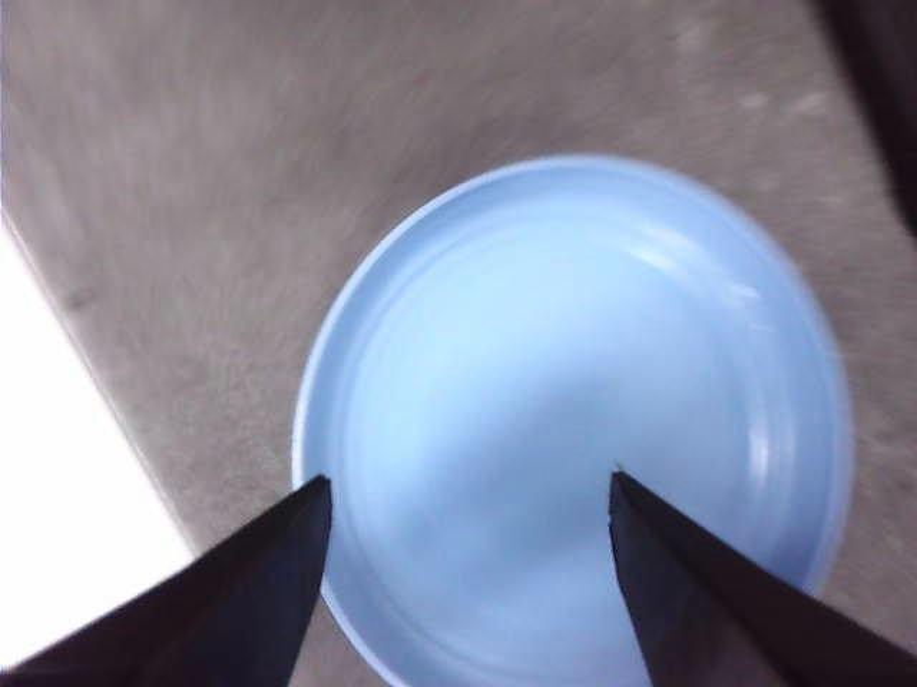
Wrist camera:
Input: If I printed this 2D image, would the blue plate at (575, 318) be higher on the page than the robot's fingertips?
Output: Yes.
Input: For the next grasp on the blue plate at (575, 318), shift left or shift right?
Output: From what I can see, right.
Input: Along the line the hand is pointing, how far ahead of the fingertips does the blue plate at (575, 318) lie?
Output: About 121 millimetres.
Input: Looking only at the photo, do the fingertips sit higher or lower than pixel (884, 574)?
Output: In the photo, the fingertips appear higher than pixel (884, 574).
